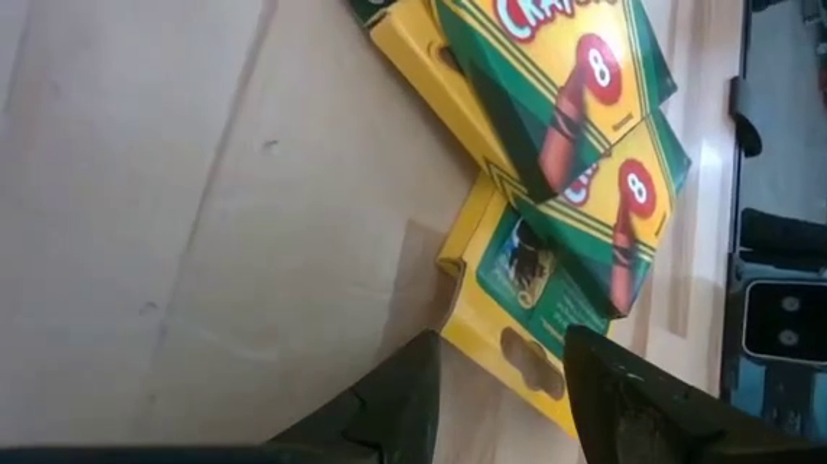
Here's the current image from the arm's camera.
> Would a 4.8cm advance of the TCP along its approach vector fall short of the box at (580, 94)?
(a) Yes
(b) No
b
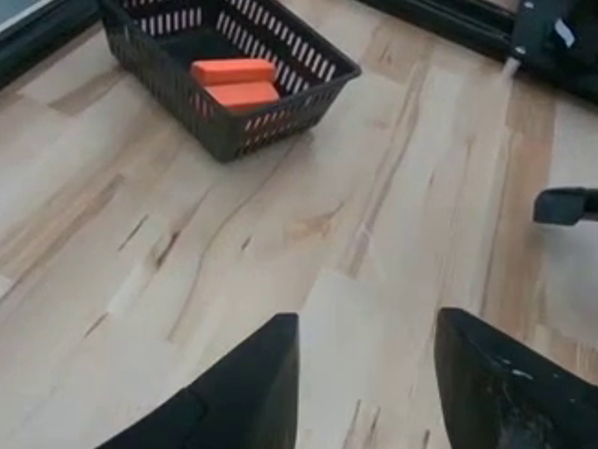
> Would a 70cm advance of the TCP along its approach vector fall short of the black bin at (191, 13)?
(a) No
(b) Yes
a
